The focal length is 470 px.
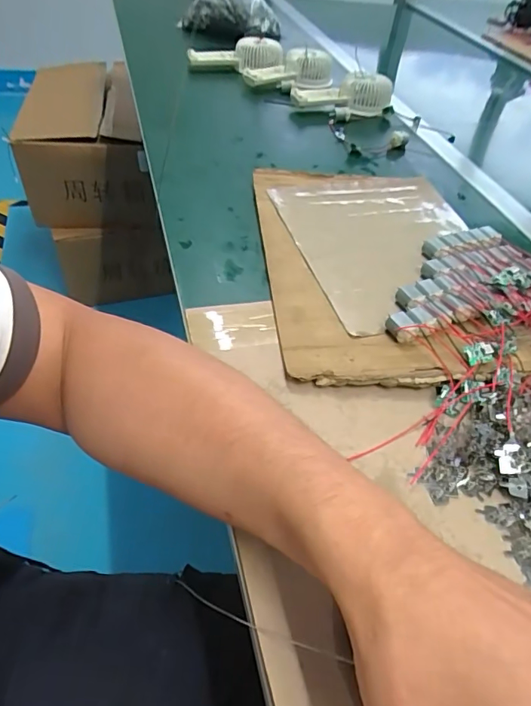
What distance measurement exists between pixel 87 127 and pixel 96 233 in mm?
344

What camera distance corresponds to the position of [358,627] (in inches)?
7.16

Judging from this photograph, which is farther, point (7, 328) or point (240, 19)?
point (240, 19)

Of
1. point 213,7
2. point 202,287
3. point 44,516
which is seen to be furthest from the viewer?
point 44,516

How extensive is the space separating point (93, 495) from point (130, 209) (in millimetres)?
763

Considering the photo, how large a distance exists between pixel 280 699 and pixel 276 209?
1.456 feet

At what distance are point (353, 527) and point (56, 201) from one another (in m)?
1.38

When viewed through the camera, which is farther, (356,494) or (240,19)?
(240,19)

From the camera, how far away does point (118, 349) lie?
291 mm

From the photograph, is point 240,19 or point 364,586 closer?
point 364,586

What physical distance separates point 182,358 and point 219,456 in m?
0.07

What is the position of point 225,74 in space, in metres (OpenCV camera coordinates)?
(-0.067, -0.476, 0.823)

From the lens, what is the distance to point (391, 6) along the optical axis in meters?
1.38

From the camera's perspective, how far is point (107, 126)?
130.5cm

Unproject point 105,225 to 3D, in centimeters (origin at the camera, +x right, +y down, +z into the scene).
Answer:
(-47.2, -37.6, 141.5)

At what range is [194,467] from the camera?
248mm

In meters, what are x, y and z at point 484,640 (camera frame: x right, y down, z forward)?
(0.079, 0.103, 0.163)

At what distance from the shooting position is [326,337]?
384 millimetres

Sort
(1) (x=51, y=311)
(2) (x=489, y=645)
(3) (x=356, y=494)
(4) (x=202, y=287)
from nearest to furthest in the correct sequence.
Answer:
(2) (x=489, y=645) < (3) (x=356, y=494) < (1) (x=51, y=311) < (4) (x=202, y=287)

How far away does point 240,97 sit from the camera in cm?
80.9

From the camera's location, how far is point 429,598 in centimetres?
17.6

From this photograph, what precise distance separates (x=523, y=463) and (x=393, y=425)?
0.09 meters

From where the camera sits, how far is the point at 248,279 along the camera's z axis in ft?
1.48
